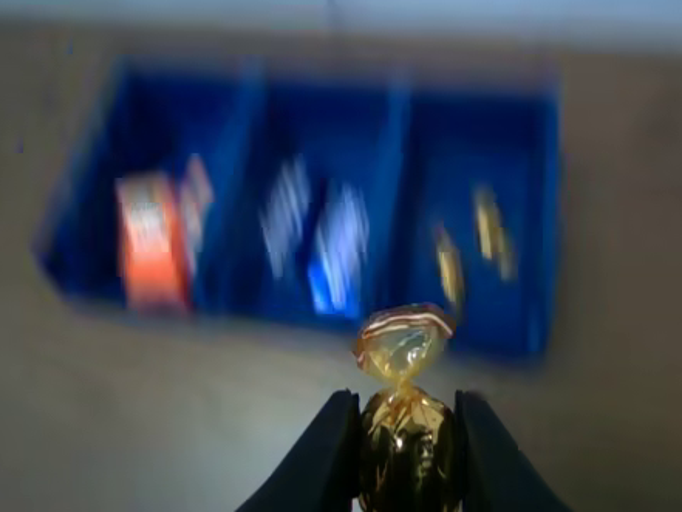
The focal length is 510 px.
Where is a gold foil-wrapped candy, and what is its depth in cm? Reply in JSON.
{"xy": [407, 441], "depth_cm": 8.1}
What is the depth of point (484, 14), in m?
0.419
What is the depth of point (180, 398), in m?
0.333
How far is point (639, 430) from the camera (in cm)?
31.4
